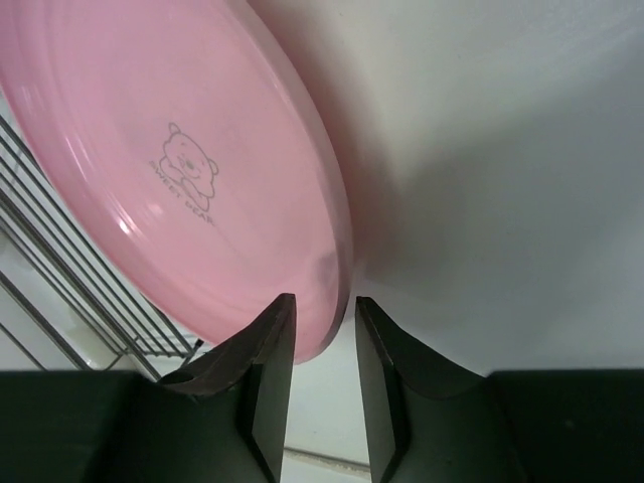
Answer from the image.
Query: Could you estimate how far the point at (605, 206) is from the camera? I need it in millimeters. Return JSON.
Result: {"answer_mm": 93}
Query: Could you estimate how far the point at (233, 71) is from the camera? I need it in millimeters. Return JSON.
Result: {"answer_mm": 124}
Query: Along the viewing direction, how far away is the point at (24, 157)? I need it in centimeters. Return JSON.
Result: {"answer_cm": 29.0}
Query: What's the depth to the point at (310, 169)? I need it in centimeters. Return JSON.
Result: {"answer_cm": 12.7}
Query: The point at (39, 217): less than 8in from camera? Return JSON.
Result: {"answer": false}
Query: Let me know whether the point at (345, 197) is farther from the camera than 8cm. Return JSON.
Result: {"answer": true}
